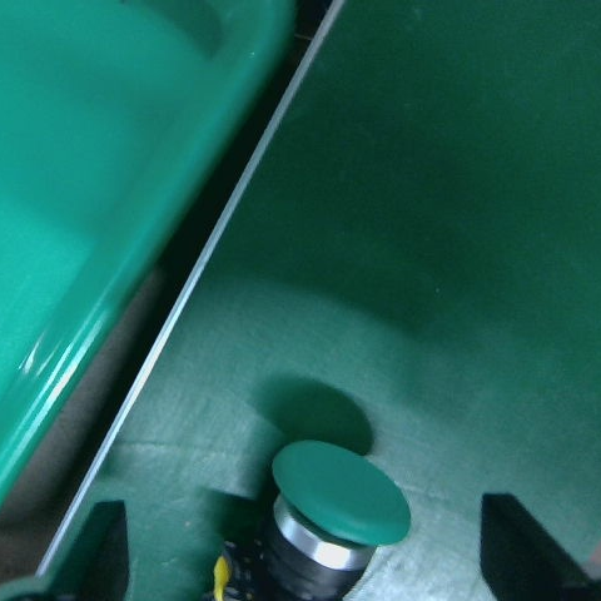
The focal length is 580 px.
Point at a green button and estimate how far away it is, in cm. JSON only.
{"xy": [336, 488], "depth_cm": 15.5}
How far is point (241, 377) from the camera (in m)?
0.16
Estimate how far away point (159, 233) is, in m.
0.19
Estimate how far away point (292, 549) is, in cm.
15.4
